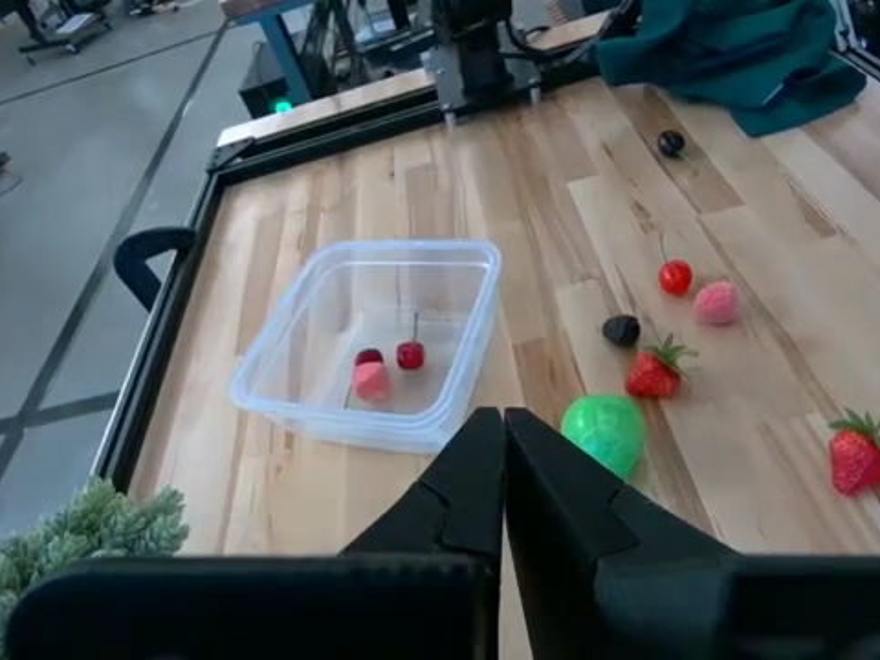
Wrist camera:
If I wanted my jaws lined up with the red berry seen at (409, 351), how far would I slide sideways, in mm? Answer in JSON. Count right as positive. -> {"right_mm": -49}
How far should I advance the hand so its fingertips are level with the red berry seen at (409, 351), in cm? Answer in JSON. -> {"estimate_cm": 33.6}
